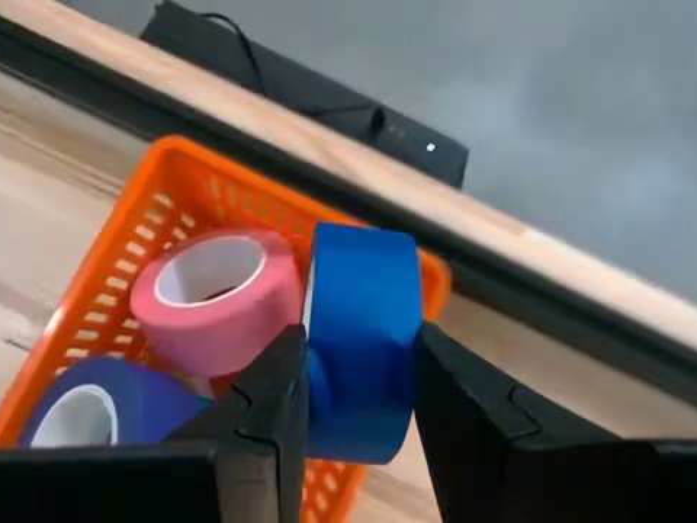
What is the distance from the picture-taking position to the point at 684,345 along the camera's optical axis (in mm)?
207

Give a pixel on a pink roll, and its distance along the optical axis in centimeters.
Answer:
(214, 297), 16.5 centimeters

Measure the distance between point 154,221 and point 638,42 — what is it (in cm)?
124.4

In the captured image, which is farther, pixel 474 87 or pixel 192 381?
pixel 474 87

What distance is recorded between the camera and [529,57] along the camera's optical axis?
41.06 inches

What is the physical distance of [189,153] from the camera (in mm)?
160

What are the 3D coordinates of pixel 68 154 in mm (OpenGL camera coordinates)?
(-130, 49, -209)

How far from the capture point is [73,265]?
202 mm

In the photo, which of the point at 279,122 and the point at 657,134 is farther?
the point at 657,134

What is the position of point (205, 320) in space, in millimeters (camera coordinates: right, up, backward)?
(-47, -19, -152)

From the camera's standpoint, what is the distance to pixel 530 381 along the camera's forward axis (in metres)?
0.212

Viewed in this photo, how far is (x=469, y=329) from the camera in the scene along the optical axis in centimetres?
21.3

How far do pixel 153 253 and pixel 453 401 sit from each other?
0.445 ft

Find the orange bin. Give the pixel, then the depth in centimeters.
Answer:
(143, 238), 16.9 centimeters

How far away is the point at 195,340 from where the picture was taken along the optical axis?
151mm

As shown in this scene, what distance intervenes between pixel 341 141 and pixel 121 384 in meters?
0.137

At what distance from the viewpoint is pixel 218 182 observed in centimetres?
16.7

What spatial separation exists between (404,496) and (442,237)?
0.110 metres

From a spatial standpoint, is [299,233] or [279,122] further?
[279,122]
